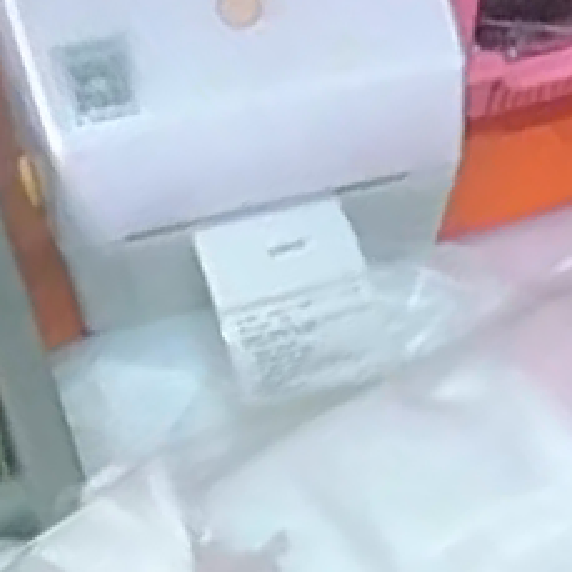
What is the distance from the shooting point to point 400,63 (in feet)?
1.95

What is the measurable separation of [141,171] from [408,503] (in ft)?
0.54

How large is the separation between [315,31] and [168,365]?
158mm

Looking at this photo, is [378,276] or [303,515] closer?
[303,515]

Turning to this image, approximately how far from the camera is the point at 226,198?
607 mm

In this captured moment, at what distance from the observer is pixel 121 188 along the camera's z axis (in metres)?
0.58

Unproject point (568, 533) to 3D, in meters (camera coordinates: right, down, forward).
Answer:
(0.105, 0.092, 0.556)

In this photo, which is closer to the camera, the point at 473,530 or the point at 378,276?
the point at 473,530

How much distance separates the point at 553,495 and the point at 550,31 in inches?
11.58

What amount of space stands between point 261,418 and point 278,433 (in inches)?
0.57

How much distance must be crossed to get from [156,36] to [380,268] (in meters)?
0.14

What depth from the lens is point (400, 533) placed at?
1.837ft

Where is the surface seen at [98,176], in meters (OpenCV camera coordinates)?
(-0.071, -0.042, 0.575)

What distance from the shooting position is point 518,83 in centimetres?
71.6

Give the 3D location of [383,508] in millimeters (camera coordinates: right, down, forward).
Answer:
(37, 84, 566)

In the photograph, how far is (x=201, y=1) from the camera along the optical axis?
0.59 m

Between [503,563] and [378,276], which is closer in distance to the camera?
[503,563]

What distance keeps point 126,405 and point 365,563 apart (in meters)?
0.14

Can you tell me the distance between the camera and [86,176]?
0.57m

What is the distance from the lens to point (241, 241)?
60.7 centimetres

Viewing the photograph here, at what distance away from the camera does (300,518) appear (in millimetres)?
561
